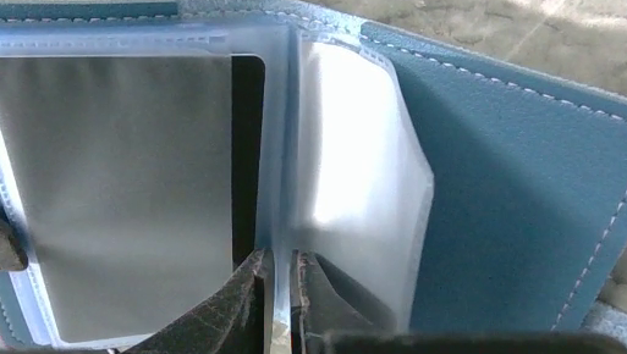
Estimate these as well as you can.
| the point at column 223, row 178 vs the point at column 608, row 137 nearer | the point at column 608, row 137 |
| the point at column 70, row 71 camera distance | 104 mm |
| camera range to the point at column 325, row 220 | 129 mm |
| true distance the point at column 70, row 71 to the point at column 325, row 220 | 65 mm |
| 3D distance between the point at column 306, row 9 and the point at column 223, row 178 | 42 mm |
